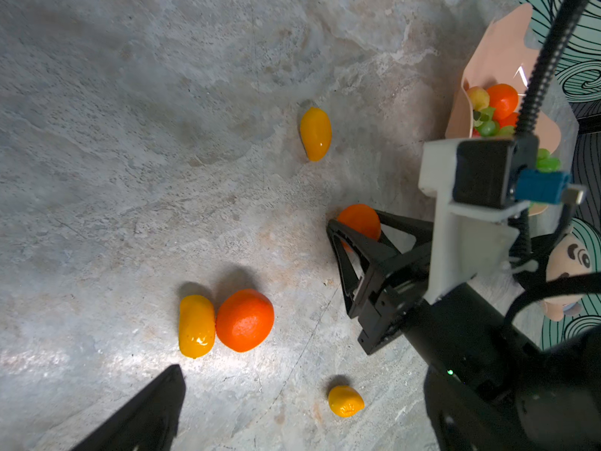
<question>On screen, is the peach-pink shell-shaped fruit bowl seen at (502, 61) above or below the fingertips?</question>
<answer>above</answer>
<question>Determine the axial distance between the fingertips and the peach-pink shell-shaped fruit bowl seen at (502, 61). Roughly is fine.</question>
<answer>32 centimetres</answer>
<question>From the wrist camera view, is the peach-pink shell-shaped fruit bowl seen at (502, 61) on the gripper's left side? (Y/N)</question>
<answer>N</answer>
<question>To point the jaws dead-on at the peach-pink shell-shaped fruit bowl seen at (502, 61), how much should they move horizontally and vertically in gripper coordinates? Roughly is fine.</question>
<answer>right 26 centimetres; up 12 centimetres</answer>
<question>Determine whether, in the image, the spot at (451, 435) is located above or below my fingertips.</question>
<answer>below</answer>
